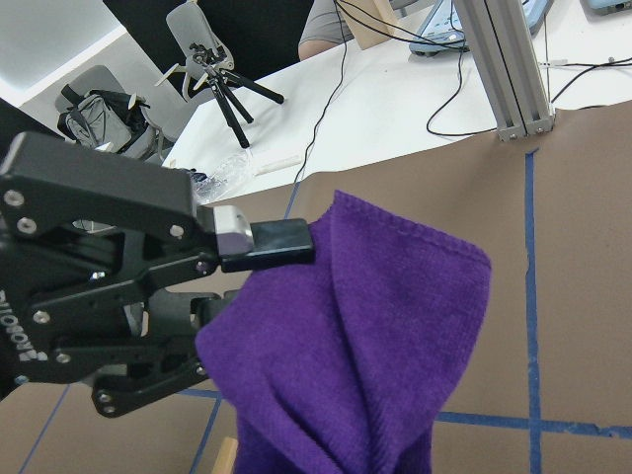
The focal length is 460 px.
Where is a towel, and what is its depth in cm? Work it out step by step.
Position in the image: (337, 355)
Endpoints: (226, 310), (452, 390)
Span in the image = √((452 - 226)² + (390 - 310)²) = 240 px
Real span ≈ 10.0 cm
Depth = focal length · real span / span in the image = 460 · 10.0 / 240 = 19.2 cm
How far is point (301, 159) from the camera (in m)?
1.092
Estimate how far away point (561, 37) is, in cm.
86.0
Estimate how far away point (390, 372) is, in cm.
18.3
